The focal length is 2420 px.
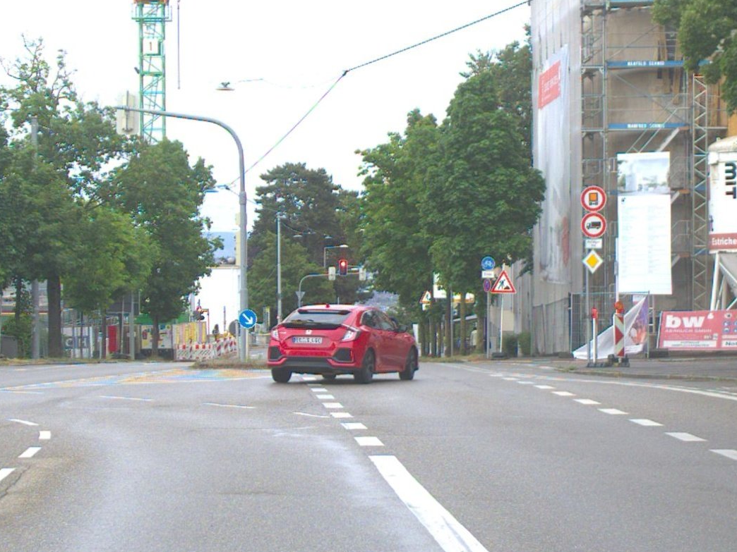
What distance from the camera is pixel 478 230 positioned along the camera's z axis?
263 feet

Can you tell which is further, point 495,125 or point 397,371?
point 495,125

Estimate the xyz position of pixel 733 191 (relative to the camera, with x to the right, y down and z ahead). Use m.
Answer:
(11.03, -2.55, 73.84)

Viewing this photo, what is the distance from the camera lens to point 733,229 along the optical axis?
73713mm

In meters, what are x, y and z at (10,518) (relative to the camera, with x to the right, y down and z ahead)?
(-2.42, 1.63, 16.25)

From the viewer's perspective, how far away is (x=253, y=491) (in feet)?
61.8

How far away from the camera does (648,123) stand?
77.8 metres

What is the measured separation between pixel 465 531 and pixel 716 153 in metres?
64.0

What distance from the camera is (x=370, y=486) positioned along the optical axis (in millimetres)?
19299

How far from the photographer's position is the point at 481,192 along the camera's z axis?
3060 inches

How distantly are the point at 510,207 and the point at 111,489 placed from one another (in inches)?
2352

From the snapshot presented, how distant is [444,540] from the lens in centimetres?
1492

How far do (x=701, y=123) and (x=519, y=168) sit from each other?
599 cm

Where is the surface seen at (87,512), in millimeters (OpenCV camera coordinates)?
(-1988, 1659, 17014)

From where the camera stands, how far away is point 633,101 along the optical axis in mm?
80421

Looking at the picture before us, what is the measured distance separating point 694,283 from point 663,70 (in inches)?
275

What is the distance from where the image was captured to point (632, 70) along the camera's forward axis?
264ft

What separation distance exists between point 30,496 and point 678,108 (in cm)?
6284

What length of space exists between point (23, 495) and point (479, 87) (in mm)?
61933
